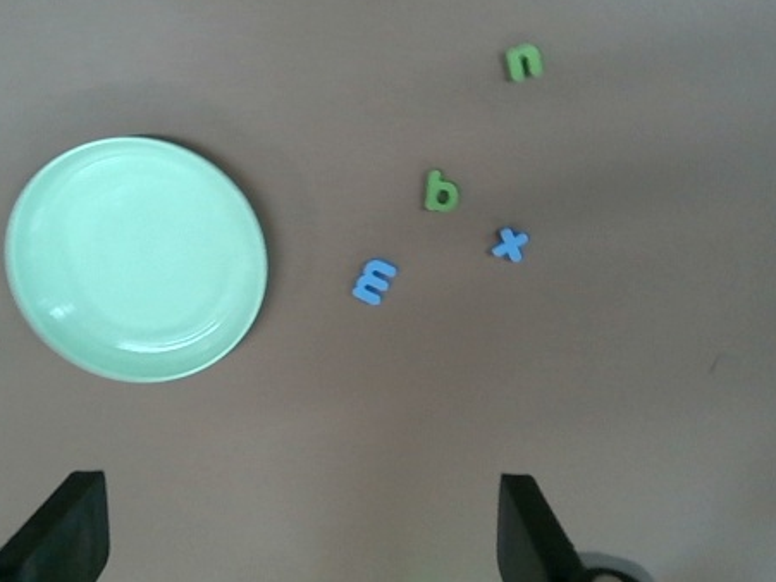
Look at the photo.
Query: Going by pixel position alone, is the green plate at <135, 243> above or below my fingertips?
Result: above
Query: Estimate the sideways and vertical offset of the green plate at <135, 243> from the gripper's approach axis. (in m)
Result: left: 0.158, up: 0.043
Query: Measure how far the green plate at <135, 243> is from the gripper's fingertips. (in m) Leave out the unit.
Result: 0.409
